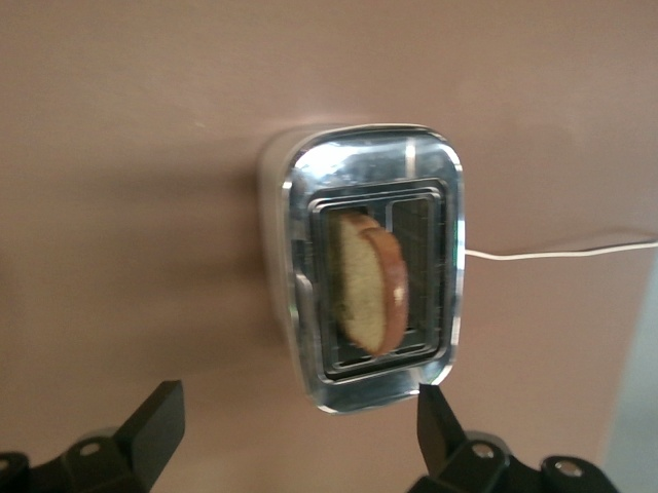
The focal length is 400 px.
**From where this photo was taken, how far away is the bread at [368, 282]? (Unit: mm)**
289 mm

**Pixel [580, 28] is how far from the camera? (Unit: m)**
0.520 m

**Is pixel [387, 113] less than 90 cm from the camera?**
yes

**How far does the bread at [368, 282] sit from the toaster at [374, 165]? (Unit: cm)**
8.8 cm

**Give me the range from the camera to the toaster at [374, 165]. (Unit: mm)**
300 mm

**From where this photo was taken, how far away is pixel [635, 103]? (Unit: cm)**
57.6 cm

